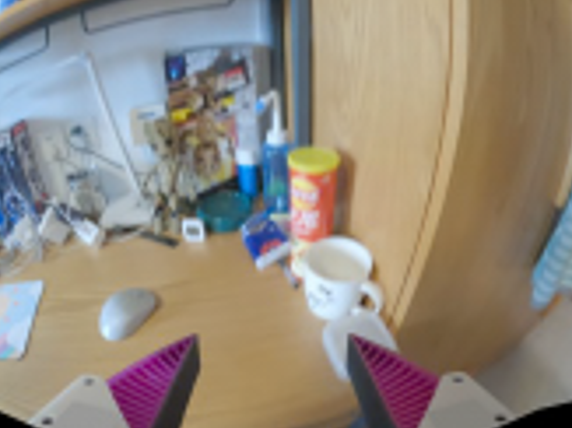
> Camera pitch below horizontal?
34°.
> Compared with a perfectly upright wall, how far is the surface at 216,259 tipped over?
90°.
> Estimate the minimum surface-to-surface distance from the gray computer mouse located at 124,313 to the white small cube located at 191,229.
6.7 inches.
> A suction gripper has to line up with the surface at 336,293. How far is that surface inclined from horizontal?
87°.
